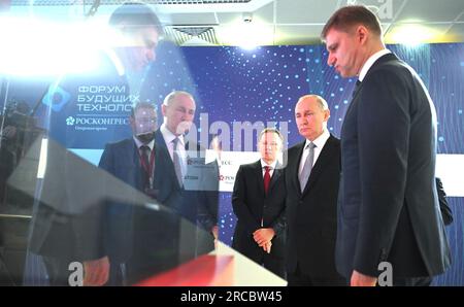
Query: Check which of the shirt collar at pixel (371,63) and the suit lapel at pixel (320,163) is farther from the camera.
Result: The suit lapel
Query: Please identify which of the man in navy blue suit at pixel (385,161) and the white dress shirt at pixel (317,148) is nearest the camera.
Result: The man in navy blue suit
